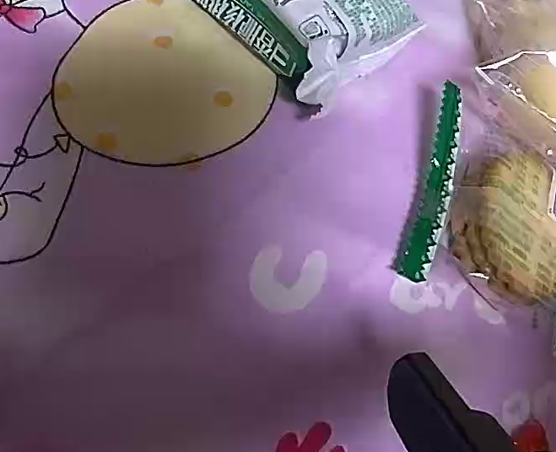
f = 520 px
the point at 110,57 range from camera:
5.5 inches
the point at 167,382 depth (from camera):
4.9 inches
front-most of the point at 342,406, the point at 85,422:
the point at 85,422
